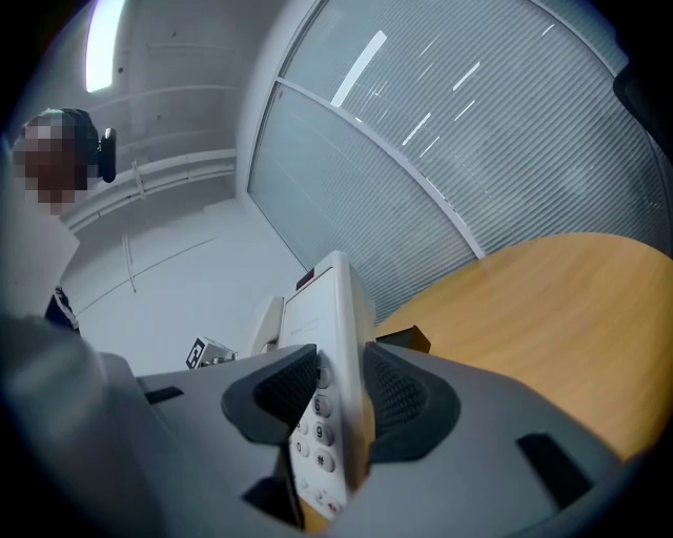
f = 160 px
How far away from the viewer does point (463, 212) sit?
0.54 m.

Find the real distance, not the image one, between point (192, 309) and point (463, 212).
1.82 m.

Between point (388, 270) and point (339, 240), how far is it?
0.37 m.

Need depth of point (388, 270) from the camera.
0.89 m.

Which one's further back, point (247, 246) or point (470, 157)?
Point (247, 246).

